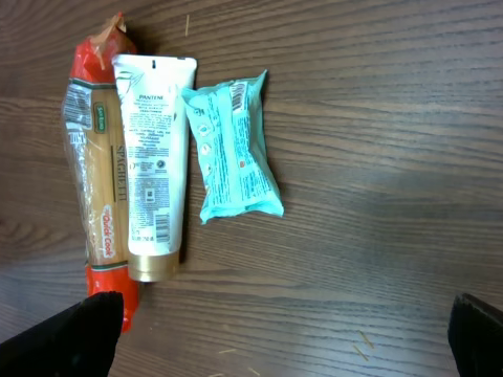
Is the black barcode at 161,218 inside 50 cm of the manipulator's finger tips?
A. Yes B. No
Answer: A.
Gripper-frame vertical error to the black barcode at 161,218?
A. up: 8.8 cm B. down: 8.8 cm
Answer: B.
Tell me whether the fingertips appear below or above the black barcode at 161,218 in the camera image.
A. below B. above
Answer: A.
